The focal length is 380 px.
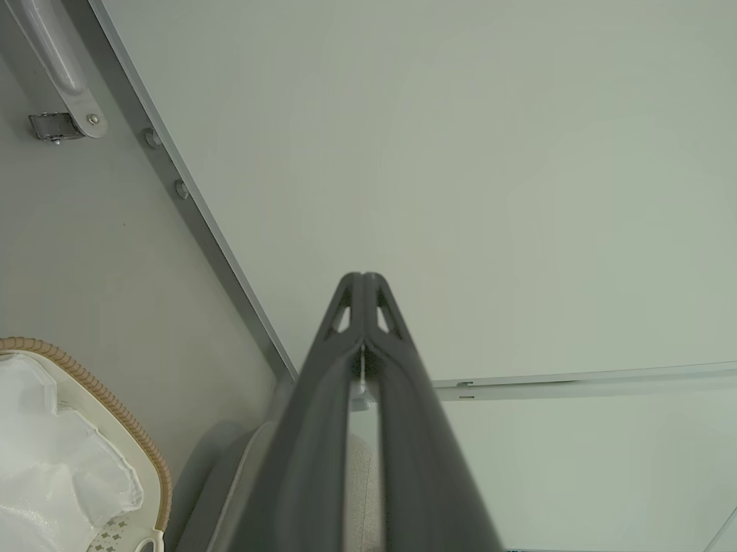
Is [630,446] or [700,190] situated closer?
[700,190]

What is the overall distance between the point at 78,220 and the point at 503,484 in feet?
3.919

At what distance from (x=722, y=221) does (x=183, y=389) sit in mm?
905

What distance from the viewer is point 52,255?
1.516 feet

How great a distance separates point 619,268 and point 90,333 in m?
0.821

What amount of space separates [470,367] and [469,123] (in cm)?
52.2

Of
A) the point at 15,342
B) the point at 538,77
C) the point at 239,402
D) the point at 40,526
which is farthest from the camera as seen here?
the point at 239,402

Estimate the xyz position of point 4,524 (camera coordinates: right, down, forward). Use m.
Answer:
(-0.350, 0.242, 0.327)

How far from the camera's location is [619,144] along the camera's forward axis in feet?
1.674

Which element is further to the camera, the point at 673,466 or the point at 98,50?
the point at 673,466

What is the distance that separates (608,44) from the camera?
44.3 centimetres

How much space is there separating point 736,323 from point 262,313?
2.914ft

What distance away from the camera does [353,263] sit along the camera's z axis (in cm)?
70.1

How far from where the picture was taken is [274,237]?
27.18 inches

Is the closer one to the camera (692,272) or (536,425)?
(692,272)

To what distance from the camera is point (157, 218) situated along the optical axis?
643 mm

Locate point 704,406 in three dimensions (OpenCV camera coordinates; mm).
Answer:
(711, 278, 793)

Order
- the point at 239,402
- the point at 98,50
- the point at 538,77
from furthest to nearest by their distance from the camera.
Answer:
the point at 239,402 > the point at 98,50 > the point at 538,77

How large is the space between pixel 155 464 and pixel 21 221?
1.120 ft

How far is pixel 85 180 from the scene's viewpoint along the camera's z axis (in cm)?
51.7

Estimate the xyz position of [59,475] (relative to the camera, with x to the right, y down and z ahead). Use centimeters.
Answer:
(-33.4, 21.8, 38.1)

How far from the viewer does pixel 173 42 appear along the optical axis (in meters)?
0.508

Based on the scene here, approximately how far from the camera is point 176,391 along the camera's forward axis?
0.638m
